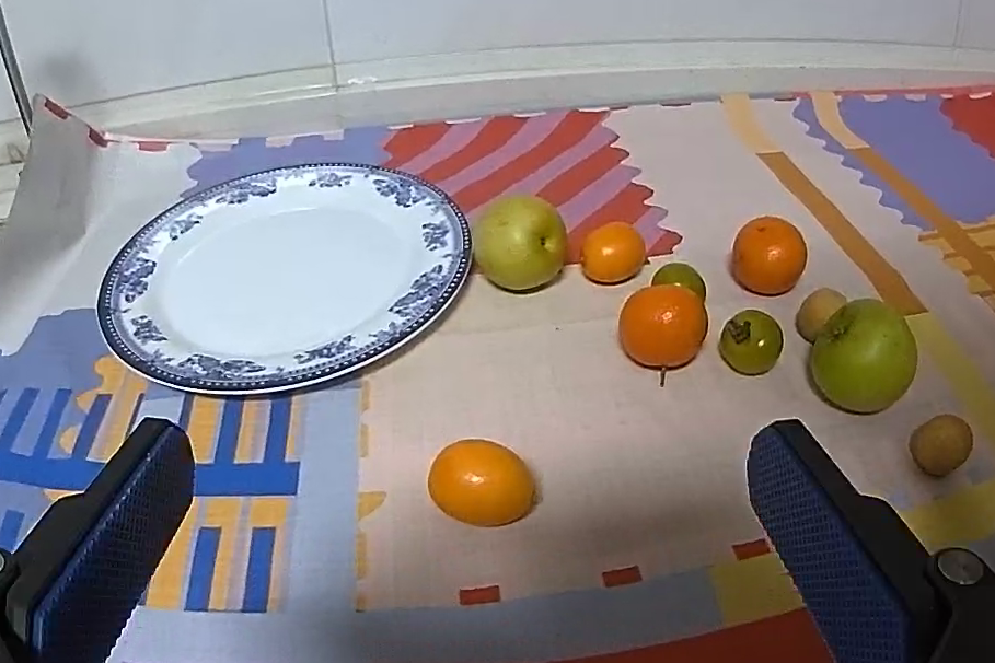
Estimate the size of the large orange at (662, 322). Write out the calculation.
Real size ≈ 3.7 cm
Edges: (662, 285), (662, 369)
Size in pixels = 369 - 285 = 84 px
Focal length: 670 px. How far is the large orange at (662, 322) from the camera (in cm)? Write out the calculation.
Depth = focal length * real size / size in pixels = 670 * 3.7 / 84 = 29.5 cm
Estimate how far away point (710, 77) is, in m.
0.513
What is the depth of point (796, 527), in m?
0.084
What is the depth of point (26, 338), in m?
0.340
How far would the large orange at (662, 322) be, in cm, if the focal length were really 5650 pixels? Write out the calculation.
Depth = focal length * real size / size in pixels = 5650 * 3.7 / 84 = 248.9 cm
